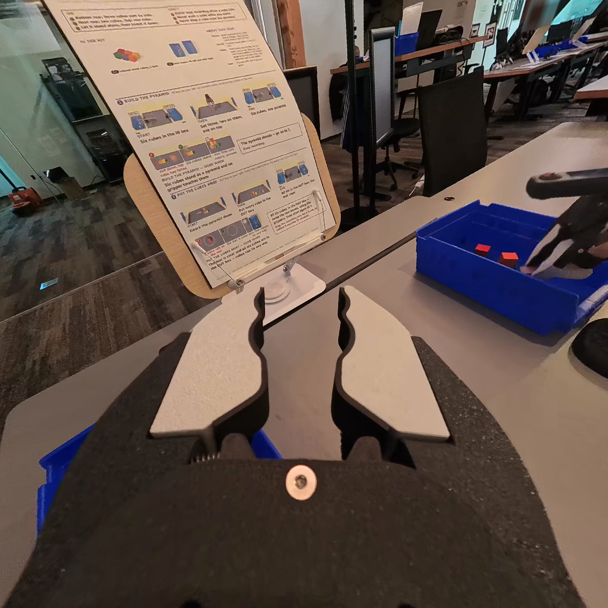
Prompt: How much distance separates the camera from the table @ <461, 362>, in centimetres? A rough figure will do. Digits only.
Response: 41

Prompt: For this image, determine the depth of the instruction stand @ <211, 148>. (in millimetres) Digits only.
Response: 395

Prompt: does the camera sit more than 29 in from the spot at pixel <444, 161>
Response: Yes

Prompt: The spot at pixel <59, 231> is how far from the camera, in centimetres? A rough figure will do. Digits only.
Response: 373

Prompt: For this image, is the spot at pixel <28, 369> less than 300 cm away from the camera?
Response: Yes

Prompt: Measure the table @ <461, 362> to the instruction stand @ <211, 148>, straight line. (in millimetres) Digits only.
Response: 522

